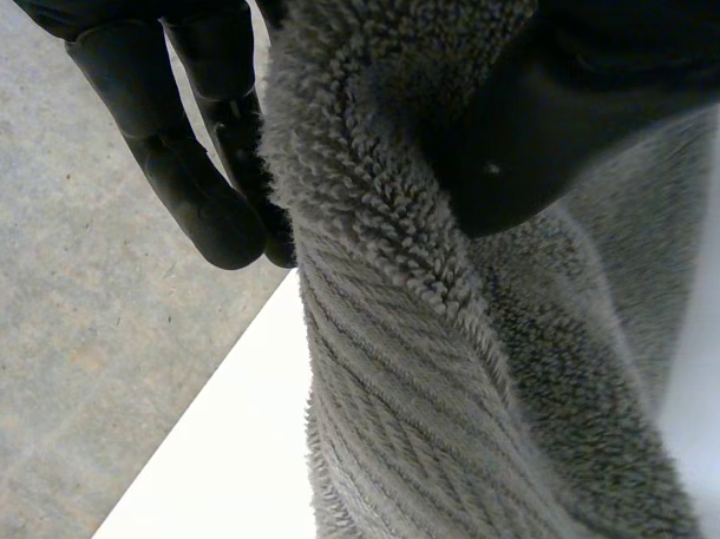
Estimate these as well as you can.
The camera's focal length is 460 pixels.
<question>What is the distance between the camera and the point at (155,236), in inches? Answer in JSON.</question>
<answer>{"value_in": 25.7}</answer>
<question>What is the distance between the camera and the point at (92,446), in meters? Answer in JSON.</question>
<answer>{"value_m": 0.610}</answer>
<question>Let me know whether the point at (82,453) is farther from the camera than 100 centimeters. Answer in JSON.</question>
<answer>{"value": false}</answer>
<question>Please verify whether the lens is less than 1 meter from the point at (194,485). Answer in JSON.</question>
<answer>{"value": true}</answer>
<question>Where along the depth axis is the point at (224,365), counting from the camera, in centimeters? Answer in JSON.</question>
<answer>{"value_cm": 67.3}</answer>
